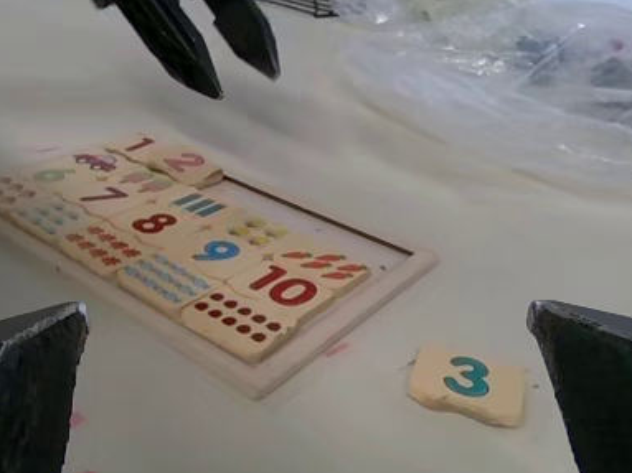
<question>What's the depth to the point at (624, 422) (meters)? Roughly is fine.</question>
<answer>~0.08 m</answer>
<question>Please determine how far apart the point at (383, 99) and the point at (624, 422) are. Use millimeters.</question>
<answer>~430 mm</answer>
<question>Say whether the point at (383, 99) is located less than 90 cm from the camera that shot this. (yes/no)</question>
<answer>yes</answer>
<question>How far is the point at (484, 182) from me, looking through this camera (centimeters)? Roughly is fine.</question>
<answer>~39 cm</answer>
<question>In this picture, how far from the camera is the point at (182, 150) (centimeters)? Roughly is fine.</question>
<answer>~37 cm</answer>
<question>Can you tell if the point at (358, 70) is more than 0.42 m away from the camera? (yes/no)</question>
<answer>yes</answer>
